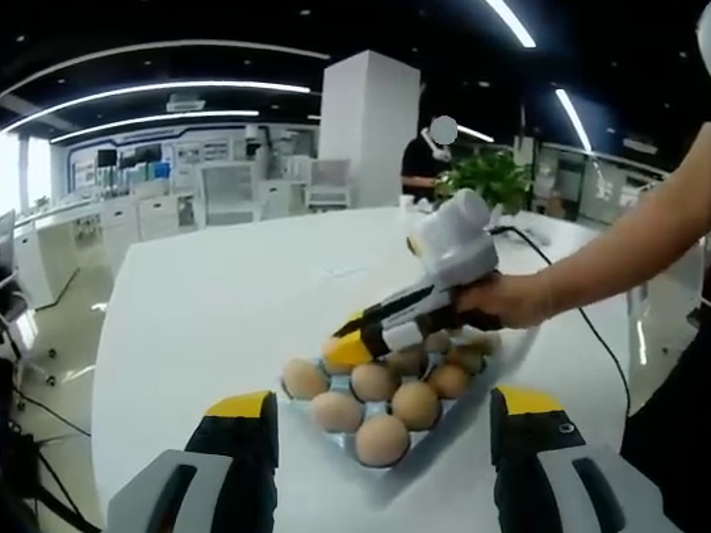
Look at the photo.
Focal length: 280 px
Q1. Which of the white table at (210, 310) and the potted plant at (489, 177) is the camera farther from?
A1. potted plant

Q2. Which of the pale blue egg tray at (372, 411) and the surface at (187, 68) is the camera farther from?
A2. surface at (187, 68)

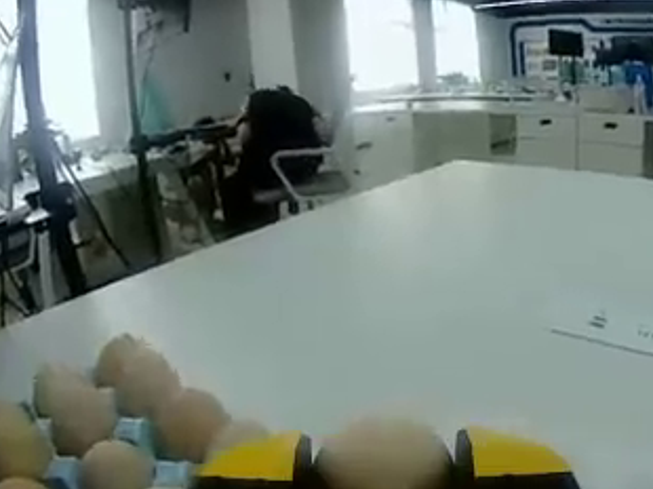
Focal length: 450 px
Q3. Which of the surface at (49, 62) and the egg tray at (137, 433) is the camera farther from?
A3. surface at (49, 62)

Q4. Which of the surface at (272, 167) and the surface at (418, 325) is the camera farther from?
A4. surface at (272, 167)

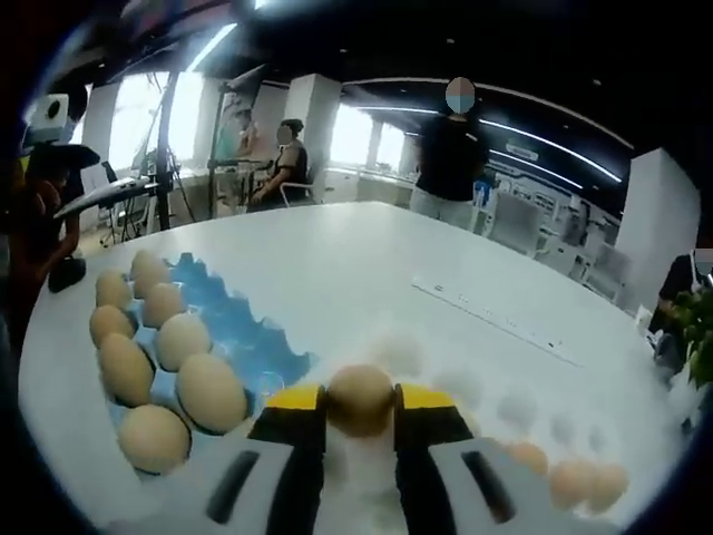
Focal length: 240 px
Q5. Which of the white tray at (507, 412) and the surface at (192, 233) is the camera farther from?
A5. surface at (192, 233)

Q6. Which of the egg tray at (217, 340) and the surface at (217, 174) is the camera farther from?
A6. surface at (217, 174)

